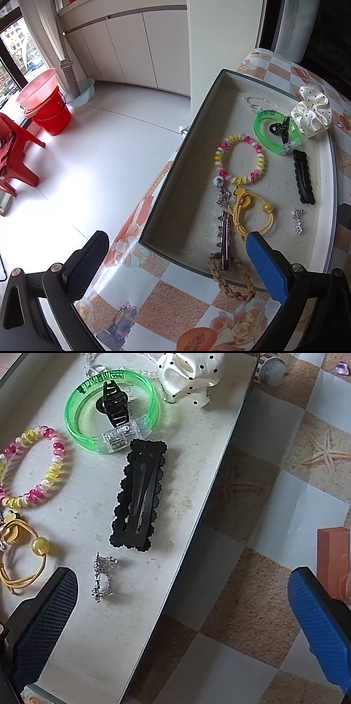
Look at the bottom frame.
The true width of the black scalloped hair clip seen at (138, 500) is 2.8 cm.
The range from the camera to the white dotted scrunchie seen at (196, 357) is 16.6 cm.
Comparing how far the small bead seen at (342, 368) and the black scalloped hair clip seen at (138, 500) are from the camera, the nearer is the black scalloped hair clip.
